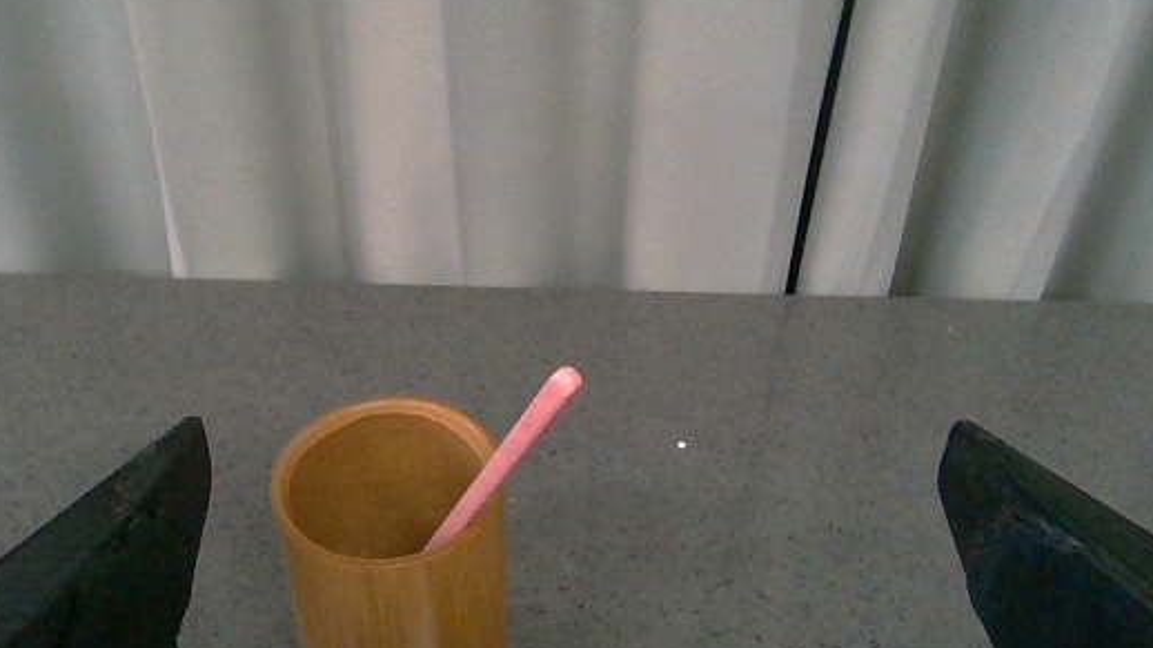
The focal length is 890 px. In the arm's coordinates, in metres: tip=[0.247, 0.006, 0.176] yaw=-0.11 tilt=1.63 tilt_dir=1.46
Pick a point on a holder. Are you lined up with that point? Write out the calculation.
Holder: pixel (399, 613)
Where the gripper would land if it went straight down: below the picture
Gap right in the picture ≈ -0.040 m
Gap up in the picture ≈ 0.122 m
Picture right, in the arm's axes = (cos(yaw), sin(yaw)) = (cos(-0.11), sin(-0.11)) = (0.994, -0.110)
Picture up, in the arm's axes = (-sin(yaw), cos(yaw)) = (0.110, 0.994)
Move = gap right × picture right + gap up × picture up = -0.040 × (0.994, -0.110) + 0.122 × (0.110, 0.994) = (-0.026, 0.126) m
Goal = tip + move = (0.247, 0.006) + (-0.026, 0.126) = (0.221, 0.132) m
Distance to move = √((-0.026)² + 0.126²) = 0.129 m
Lined up (within 0.02 m)? 0.129 ≥ 0.02, so no
